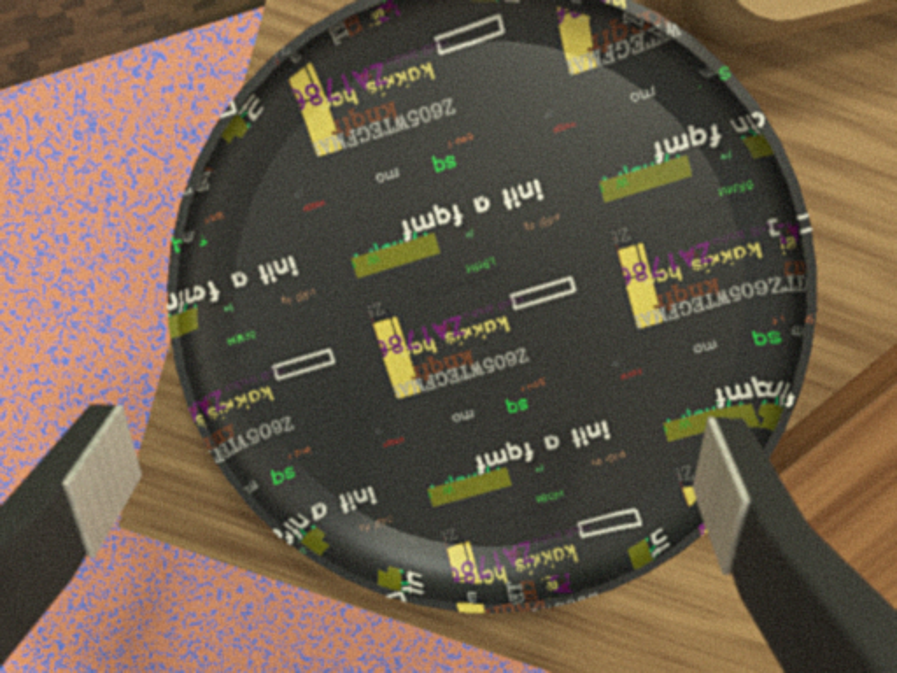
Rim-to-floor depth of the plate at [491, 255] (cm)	1 centimeter
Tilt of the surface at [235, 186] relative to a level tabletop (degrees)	32°
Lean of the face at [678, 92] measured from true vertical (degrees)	58°
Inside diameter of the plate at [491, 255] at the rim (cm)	15 centimeters
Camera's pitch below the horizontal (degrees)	79°
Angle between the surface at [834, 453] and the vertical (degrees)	90°
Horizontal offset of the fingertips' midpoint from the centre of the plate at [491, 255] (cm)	2 centimeters
